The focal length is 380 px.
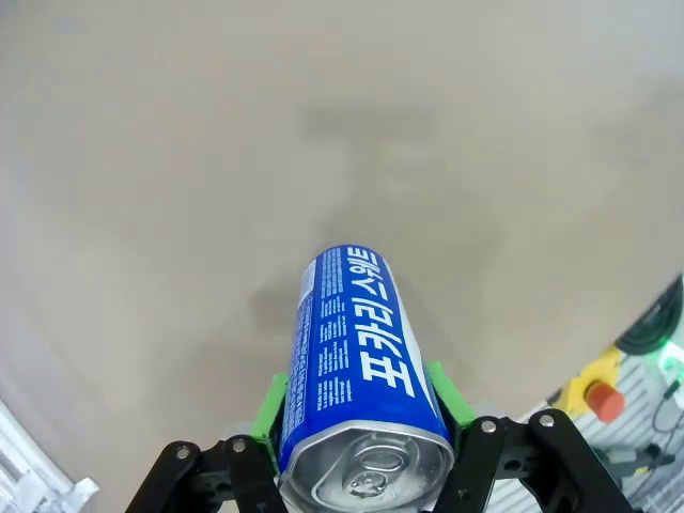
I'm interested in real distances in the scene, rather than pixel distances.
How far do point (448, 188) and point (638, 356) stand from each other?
17.09 inches

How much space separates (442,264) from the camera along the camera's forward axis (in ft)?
0.80

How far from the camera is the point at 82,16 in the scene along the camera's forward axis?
18.6 centimetres

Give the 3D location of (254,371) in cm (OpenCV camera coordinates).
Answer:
(-6.6, 6.6, 25.7)

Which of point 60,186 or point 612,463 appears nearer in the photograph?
point 60,186

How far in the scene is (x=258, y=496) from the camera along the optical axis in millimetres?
81

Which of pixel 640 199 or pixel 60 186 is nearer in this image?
pixel 60 186

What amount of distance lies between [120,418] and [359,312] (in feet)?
0.82

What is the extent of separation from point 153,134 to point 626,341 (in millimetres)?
528

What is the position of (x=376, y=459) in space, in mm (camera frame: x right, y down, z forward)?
(7, 50, 98)

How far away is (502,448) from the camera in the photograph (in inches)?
3.55

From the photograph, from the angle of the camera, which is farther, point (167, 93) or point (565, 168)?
point (565, 168)

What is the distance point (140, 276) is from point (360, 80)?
191mm

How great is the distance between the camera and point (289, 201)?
23.1cm

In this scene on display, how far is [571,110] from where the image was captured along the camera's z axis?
22.4 centimetres

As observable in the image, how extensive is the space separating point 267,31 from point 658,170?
31.3 cm

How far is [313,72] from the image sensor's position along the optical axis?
0.695ft

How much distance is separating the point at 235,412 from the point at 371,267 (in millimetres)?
167

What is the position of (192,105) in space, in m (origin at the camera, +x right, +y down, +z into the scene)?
(-0.098, -0.107, 0.212)

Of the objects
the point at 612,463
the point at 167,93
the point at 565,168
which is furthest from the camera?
the point at 612,463

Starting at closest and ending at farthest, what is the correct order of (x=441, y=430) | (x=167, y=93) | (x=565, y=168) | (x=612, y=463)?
(x=441, y=430)
(x=167, y=93)
(x=565, y=168)
(x=612, y=463)

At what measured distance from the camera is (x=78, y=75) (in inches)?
7.79

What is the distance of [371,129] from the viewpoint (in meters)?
0.22
